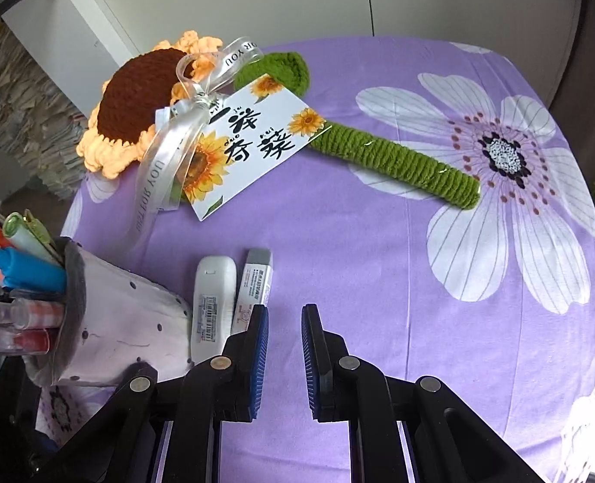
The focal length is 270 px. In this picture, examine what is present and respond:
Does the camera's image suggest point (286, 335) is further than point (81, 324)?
Yes

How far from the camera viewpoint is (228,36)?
0.423m

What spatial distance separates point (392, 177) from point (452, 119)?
0.091 m

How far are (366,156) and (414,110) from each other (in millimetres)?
87

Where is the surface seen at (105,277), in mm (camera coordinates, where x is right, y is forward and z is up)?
(-85, 96, -16)

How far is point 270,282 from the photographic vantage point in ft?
0.519

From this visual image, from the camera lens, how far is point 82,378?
0.245ft

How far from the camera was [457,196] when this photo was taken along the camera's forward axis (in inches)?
5.67

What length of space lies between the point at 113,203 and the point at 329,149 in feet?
0.733

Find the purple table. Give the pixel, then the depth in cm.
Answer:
(375, 250), 15.7 cm

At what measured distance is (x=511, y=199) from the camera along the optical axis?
0.485 feet

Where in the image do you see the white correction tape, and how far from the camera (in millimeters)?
(213, 298), 147 millimeters

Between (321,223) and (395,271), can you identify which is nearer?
(395,271)

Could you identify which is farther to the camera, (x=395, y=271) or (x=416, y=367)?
(x=395, y=271)

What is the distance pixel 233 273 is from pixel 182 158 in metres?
0.087

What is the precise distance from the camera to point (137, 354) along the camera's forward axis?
10.2cm

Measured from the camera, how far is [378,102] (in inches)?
8.10

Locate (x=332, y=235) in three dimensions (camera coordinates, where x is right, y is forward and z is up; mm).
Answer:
(22, 167, 4)

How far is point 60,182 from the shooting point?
3.174 ft

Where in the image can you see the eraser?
(255, 285)
